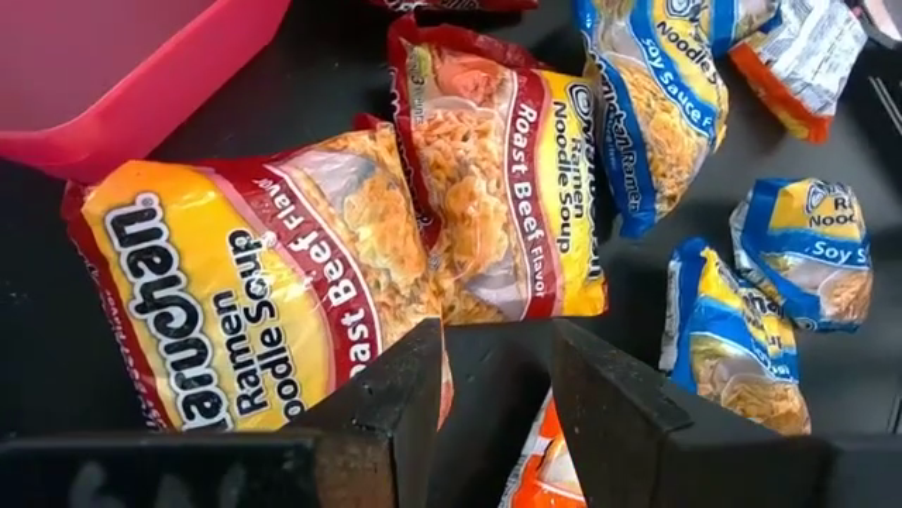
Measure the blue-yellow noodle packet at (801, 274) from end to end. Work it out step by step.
Physical span ≈ 9.5 cm
Endpoints: (799, 180), (803, 328)
Apparent span = √((803 - 799)² + (328 - 180)²) = 148 px
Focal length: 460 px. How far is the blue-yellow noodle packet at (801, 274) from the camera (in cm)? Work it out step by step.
Distance from the camera = focal length · physical span / apparent span = 460 · 9.5 / 148 = 29.5 cm
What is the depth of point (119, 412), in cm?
15.5
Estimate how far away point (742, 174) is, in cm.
33.5
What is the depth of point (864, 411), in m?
0.363
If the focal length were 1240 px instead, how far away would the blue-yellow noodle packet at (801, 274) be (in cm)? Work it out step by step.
Distance from the camera = focal length · physical span / apparent span = 1240 · 9.5 / 148 = 79.6 cm
